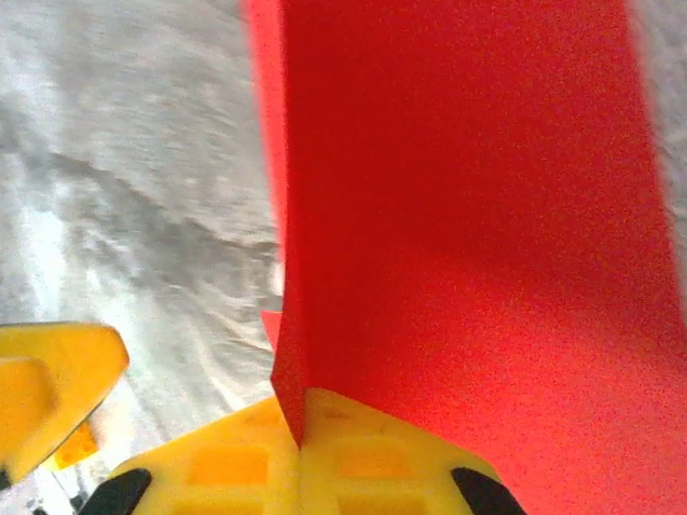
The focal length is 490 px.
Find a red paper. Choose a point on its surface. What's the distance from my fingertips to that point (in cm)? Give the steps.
Where the fingertips would meet: pixel (301, 415), depth ≈ 9.3 cm
Red paper: pixel (484, 292), depth ≈ 11.2 cm
Ahead = object depth - fingertip depth = 11.2 - 9.3 = 1.9 cm
Right of the fingertips ≈ 4.2 cm
Down from the fingertips ≈ -2.1 cm
Straight-line distance = √(ahead² + right² + down²) = √(1.9² + 4.2² + (-2.1)²) = 5.1 cm
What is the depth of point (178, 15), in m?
0.187
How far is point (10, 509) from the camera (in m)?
0.654
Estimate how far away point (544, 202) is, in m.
0.099
